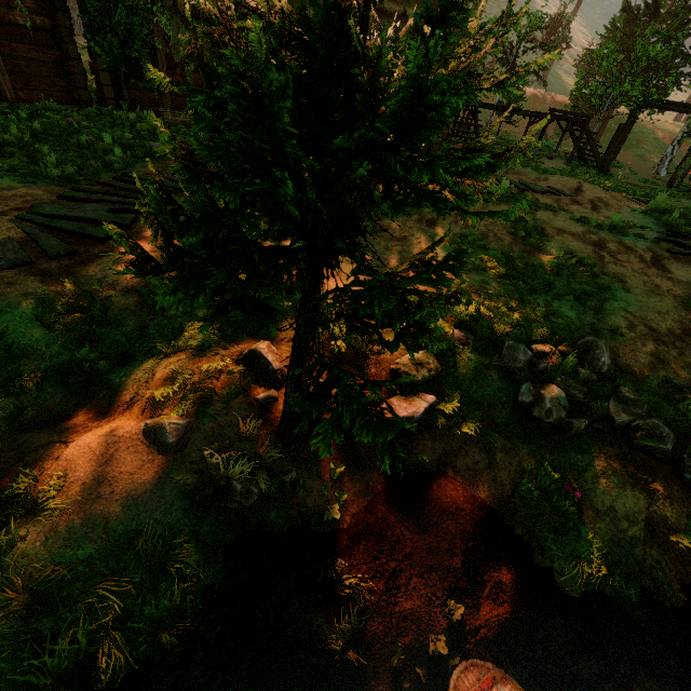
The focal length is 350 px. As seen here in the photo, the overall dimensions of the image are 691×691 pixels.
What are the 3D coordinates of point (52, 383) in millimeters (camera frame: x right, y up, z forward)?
(-2920, -382, 3441)

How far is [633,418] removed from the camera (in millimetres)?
3504

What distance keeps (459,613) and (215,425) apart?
241 cm

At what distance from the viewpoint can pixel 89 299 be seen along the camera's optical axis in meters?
4.15

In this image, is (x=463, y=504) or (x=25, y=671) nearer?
(x=25, y=671)

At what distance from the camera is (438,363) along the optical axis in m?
4.08

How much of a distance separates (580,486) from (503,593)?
1207mm

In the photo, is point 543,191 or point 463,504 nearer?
point 463,504

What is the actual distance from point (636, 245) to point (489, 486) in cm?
695

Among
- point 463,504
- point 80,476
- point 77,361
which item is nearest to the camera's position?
point 80,476

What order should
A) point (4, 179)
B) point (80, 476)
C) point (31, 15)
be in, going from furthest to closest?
1. point (31, 15)
2. point (4, 179)
3. point (80, 476)

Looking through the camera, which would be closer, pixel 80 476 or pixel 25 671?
pixel 25 671

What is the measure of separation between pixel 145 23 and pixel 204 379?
13.7 meters

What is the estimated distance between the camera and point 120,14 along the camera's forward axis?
9.40 metres

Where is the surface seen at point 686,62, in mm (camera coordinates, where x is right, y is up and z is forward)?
(21444, 17842, 21750)

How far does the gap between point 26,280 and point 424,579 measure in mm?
5396

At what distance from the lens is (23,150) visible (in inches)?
299

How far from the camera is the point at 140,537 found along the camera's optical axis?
2.41 metres

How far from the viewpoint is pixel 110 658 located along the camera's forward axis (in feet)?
6.49

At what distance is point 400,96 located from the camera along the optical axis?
1021 mm

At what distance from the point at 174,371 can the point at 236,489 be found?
138 centimetres

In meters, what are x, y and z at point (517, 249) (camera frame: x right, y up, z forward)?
(3.31, 1.83, 6.63)

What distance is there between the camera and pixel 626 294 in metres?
5.71
